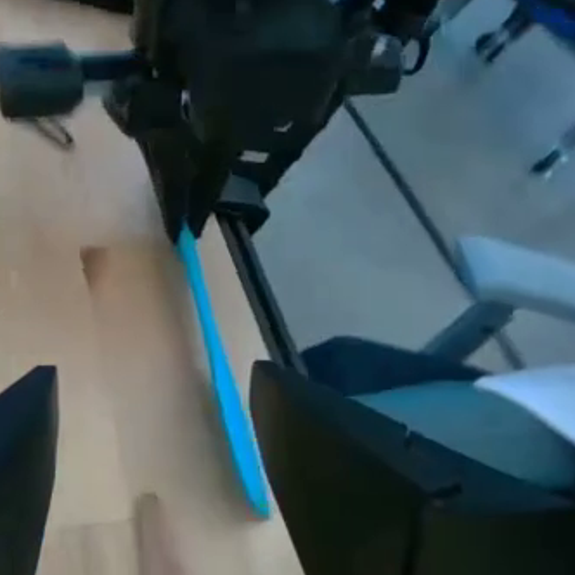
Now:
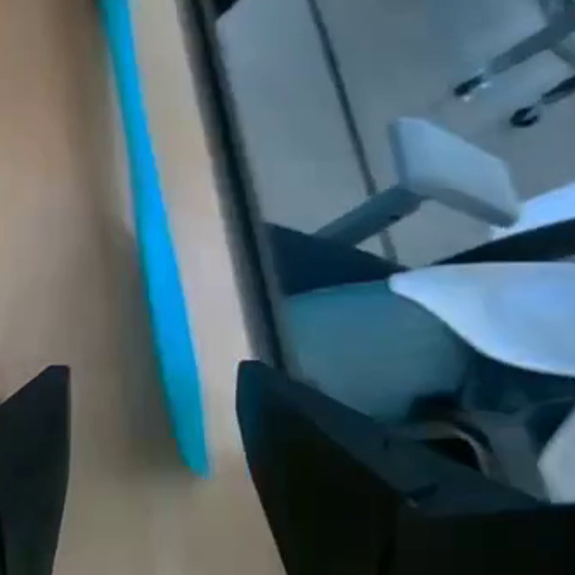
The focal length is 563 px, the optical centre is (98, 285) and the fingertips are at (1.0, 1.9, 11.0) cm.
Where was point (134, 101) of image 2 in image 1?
[202, 298]
